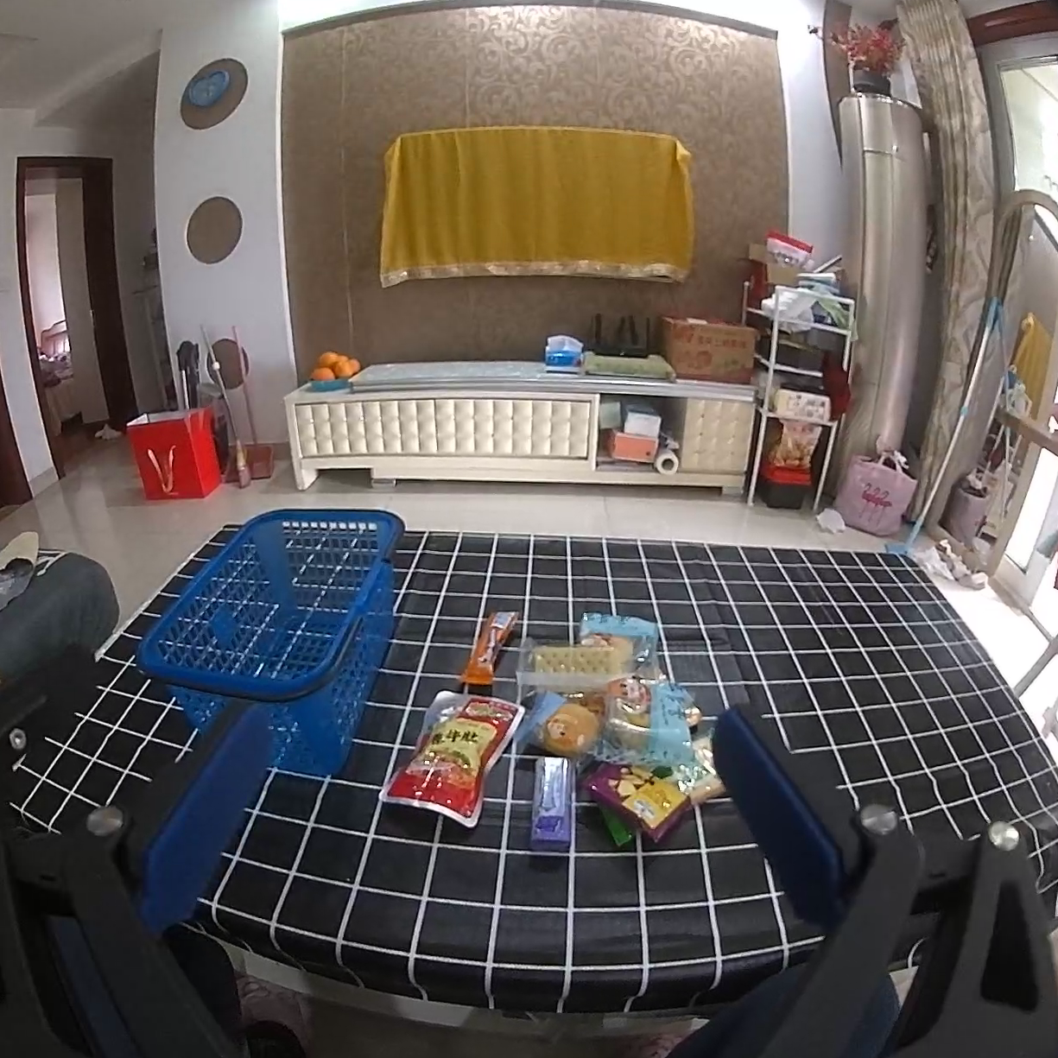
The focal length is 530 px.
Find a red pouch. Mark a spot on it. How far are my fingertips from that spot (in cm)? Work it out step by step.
Where the fingertips would meet: pixel (495, 699), depth ≈ 12.9 cm
Red pouch: pixel (453, 757), depth ≈ 39.7 cm
Ahead = object depth − fingertip depth = 39.7 − 12.9 = 26.8 cm
Right of the fingertips ≈ -3.1 cm
Down from the fingertips ≈ 12.4 cm
Distance = √(ahead² + right² + down²) = √(26.8² + (-3.1)² + 12.4²) = 29.7 cm
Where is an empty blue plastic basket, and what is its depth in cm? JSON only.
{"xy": [282, 623], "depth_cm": 57.3}
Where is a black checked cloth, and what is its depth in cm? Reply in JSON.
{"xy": [817, 656], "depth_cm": 50.0}
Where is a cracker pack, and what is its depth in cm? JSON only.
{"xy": [569, 659], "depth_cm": 46.7}
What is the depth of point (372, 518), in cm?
52.7
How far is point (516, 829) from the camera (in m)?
0.36
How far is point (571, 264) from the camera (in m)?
1.72
